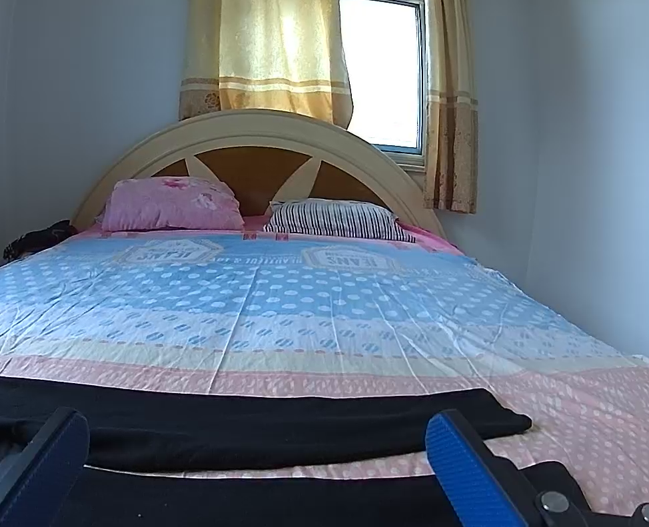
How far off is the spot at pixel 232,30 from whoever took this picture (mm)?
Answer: 1819
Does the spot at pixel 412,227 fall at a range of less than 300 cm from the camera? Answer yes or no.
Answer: Yes.
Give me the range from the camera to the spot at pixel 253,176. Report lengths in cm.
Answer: 198.1
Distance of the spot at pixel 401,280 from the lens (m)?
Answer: 1.114
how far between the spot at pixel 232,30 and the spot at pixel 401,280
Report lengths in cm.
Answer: 156.4
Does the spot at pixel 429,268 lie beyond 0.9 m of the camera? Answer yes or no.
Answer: Yes.
